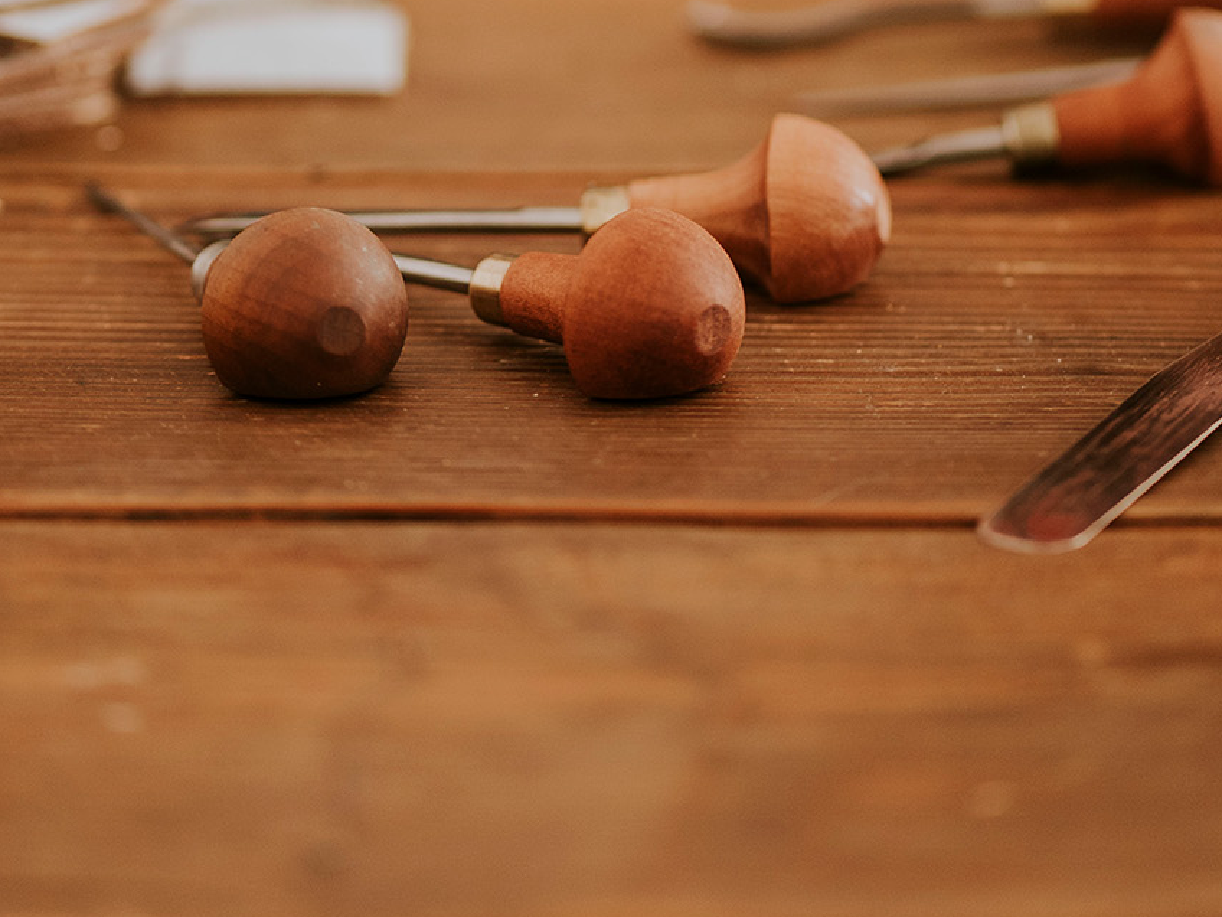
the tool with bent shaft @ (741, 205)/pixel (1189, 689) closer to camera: Pixel (1189, 689).
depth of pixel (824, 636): 0.45 m.
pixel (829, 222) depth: 0.55 m.
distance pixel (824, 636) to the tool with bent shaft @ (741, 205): 0.12 m.
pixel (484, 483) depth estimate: 0.49 m.
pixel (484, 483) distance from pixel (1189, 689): 0.11 m.
